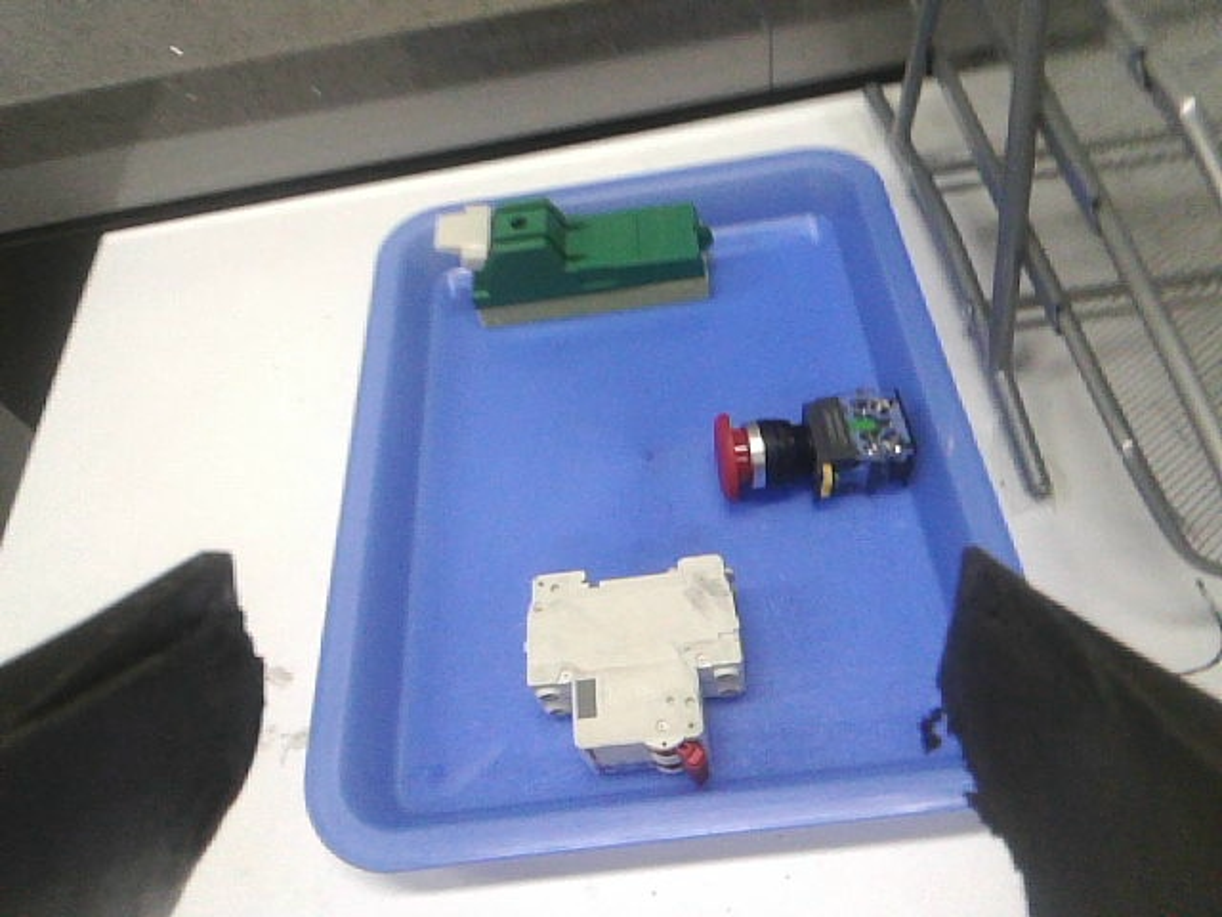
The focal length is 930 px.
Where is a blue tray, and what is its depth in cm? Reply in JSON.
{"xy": [545, 447], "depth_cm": 43.0}
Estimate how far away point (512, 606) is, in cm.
38.5
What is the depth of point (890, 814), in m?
0.293
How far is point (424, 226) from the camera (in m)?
0.491
